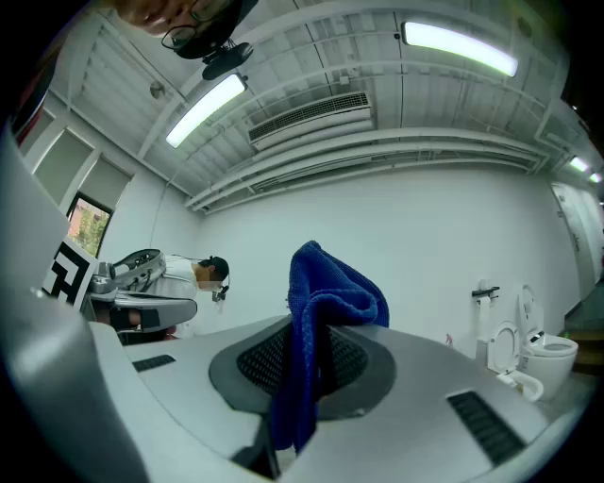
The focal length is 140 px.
Query: Is it the case that the spot at [225, 238] lies farther from the camera than the spot at [301, 257]? Return a boolean.
Result: True
Query: Hey, which is nearer the camera, the spot at [271, 366] or the spot at [387, 182]?
Result: The spot at [271, 366]
Query: distance camera the spot at [335, 363]
Result: 0.07 m
Query: Find the real distance, not the image one, between the spot at [225, 238] and the spot at [301, 257].
Result: 2.55 m
Query: Need to know if the spot at [372, 157] is further from the camera than the spot at [176, 229]. Return a boolean.
Result: False
